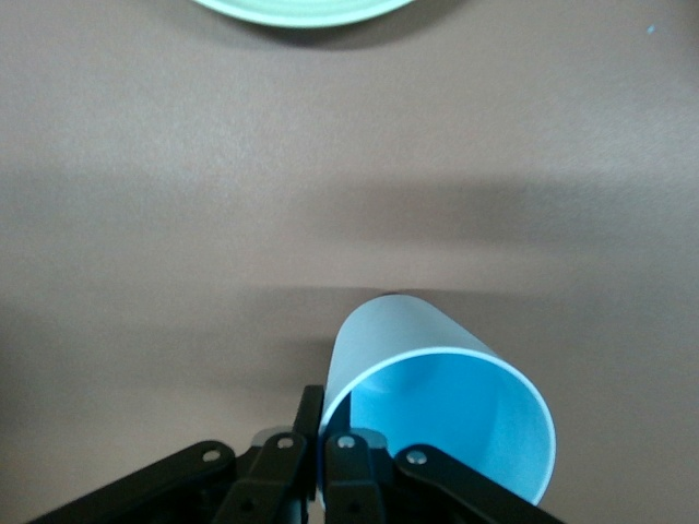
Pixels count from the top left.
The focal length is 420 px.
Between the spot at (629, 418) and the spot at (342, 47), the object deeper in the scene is the spot at (629, 418).
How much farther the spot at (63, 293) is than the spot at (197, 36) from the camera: 3.0cm.
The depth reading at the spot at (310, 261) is 21.3cm.
